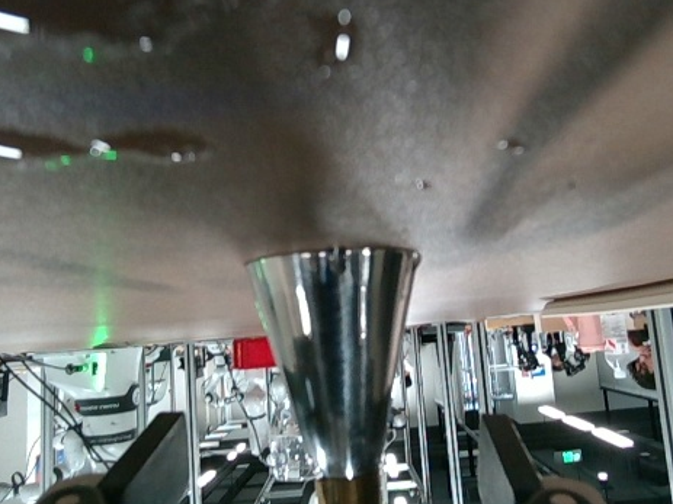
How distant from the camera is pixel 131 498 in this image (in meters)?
0.123

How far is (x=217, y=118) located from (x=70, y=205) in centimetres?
3.3

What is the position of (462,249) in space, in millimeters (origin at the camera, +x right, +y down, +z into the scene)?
(30, -1, 131)

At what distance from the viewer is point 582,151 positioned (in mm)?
61

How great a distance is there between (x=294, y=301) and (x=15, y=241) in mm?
52

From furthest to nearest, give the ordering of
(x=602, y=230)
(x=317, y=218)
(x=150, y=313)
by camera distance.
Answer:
(x=150, y=313) → (x=602, y=230) → (x=317, y=218)

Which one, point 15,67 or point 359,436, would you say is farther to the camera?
point 359,436

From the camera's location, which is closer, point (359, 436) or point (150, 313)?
point (359, 436)

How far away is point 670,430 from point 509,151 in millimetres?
830

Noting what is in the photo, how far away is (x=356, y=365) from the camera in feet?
0.392

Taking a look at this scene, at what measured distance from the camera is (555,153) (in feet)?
0.199

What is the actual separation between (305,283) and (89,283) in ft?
0.210

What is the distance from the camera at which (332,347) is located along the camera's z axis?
0.390 ft

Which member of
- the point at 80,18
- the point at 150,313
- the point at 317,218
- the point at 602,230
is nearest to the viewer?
the point at 80,18

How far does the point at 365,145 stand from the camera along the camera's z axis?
0.055 meters

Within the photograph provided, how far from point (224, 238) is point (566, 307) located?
1.480ft

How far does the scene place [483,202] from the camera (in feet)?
0.274

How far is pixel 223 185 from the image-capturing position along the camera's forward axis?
0.216ft

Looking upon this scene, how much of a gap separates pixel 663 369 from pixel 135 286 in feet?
2.529

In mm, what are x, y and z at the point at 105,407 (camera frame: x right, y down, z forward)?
(-490, 331, 1225)

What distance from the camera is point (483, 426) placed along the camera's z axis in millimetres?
146

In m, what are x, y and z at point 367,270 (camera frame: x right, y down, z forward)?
(0.006, 0.004, 0.118)

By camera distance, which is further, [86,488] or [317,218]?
[86,488]
